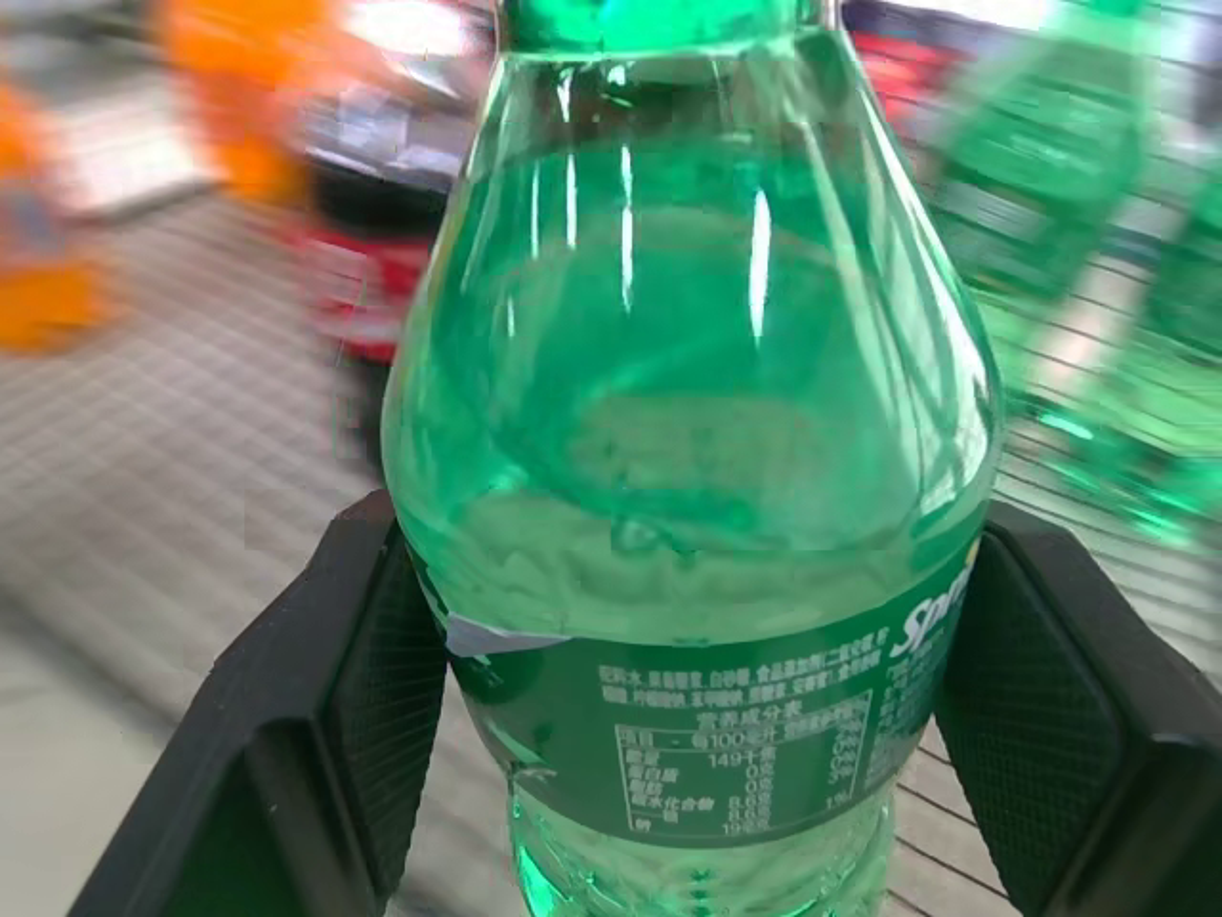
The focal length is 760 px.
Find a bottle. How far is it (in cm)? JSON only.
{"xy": [673, 612], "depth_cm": 5.8}
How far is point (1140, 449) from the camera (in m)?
0.237
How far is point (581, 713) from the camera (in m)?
0.064
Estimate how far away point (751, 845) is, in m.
0.073
